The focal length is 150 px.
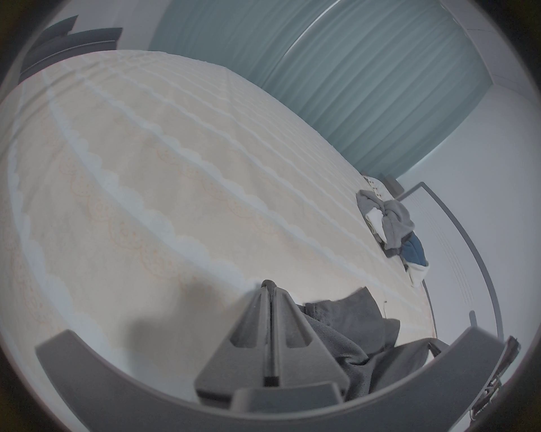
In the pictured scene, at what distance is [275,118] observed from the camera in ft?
1.380

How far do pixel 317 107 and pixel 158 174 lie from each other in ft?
4.798

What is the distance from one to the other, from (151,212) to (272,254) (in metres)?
0.100

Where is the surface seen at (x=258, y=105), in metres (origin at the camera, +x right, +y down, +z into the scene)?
(-0.035, -0.370, 0.417)

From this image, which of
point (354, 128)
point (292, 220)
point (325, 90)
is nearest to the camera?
point (292, 220)

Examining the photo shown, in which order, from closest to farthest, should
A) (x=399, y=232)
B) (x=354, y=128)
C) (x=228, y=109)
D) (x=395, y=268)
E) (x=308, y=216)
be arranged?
(x=308, y=216)
(x=228, y=109)
(x=399, y=232)
(x=395, y=268)
(x=354, y=128)

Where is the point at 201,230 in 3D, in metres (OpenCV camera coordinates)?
(-0.049, 0.010, 0.099)

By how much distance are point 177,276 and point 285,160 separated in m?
0.240

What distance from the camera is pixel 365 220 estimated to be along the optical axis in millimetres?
368

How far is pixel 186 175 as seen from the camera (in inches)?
4.57

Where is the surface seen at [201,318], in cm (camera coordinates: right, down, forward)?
(-3.9, 5.9, 6.9)

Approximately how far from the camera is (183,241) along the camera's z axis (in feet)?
0.287

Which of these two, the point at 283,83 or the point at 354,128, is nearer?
the point at 283,83

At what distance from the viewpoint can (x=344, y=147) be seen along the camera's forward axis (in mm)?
1268

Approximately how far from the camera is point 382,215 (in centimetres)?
36.1

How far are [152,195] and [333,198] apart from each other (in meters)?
0.308

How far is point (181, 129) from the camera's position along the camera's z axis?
14.3 cm

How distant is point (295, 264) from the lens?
13.3cm

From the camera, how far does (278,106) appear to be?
67.8 cm

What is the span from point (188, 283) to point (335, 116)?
1.542m

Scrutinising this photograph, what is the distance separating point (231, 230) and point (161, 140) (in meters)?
0.119

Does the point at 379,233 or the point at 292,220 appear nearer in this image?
the point at 292,220

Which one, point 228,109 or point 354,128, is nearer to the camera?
point 228,109
